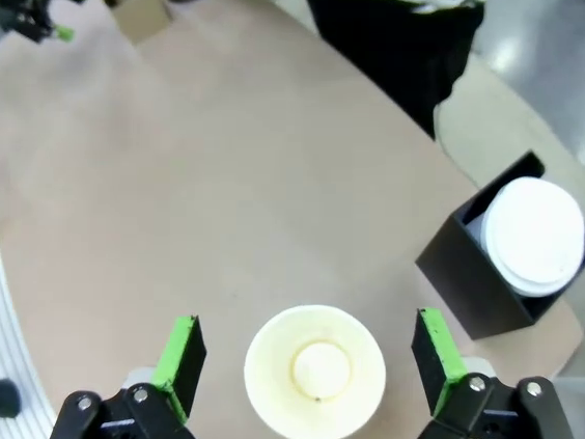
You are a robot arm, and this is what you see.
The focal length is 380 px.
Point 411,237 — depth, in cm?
41.8 centimetres.
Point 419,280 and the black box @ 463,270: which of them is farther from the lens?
Point 419,280.
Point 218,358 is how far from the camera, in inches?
15.2 inches.
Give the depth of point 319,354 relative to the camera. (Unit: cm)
26.1 centimetres.
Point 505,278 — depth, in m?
0.255 metres.
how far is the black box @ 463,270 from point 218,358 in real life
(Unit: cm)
26.5 centimetres.
